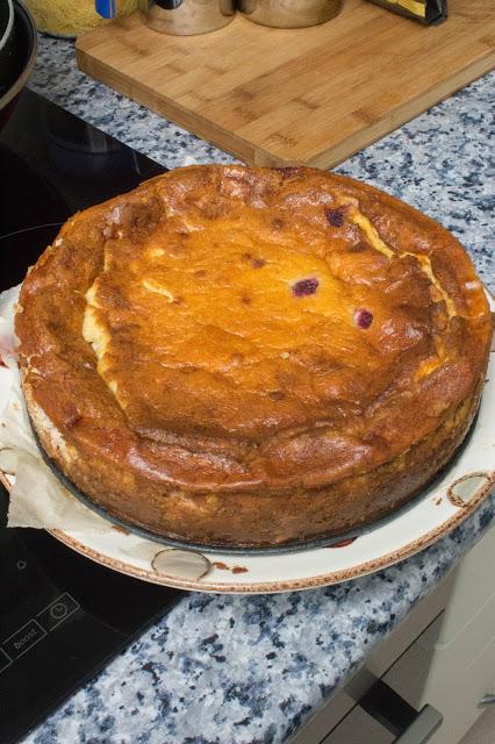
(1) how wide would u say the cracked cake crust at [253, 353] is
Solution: 10.0 in
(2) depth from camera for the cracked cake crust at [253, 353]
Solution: 28.9 in
